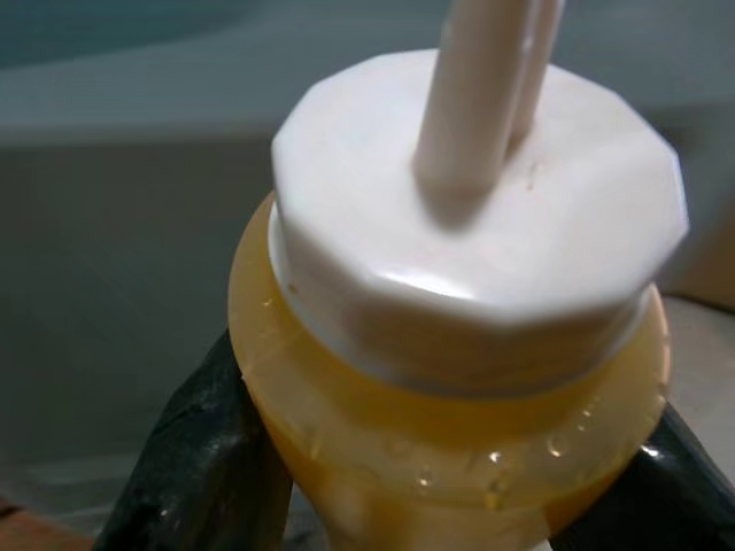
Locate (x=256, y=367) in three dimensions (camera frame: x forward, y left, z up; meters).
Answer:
(0.059, 0.014, -0.012)

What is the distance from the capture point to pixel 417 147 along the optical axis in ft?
0.19

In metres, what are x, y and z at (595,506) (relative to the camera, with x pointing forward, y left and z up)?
(0.063, -0.032, -0.032)

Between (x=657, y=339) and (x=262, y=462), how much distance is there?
0.189ft

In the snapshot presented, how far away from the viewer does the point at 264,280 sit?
0.06 metres

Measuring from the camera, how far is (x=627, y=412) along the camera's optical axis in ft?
0.19

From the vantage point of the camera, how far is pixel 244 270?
0.213 ft

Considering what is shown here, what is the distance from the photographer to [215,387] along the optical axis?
0.202ft

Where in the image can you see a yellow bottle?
(459,378)

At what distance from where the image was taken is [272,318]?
60mm

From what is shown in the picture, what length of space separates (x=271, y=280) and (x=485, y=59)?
0.04m

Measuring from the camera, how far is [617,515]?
0.06 m

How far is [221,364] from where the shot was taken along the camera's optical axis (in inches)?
2.49
